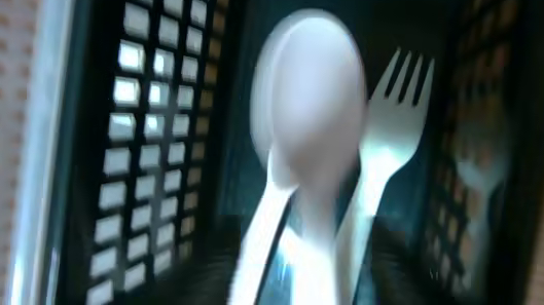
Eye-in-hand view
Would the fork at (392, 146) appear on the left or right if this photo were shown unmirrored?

right

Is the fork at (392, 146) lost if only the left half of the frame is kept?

yes

